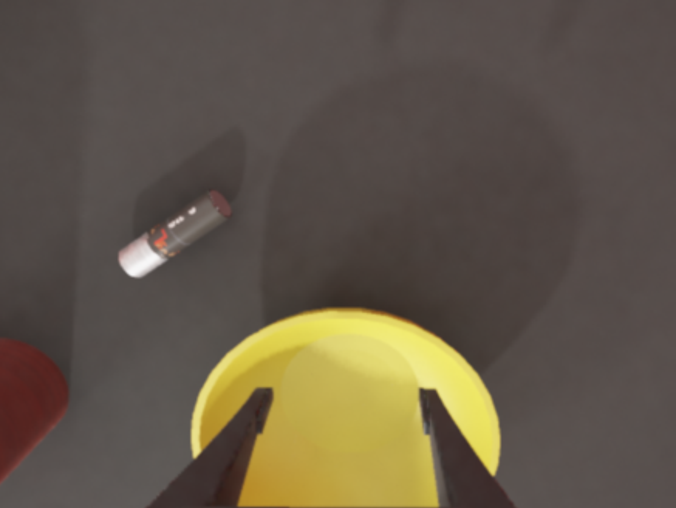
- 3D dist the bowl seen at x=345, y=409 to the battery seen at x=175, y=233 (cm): 11.7
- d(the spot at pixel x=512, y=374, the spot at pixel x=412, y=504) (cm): 7.8
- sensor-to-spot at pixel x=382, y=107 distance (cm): 19.2
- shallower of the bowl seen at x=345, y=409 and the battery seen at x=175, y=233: battery
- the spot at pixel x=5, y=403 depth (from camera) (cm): 21.6
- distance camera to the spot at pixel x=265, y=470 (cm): 23.4
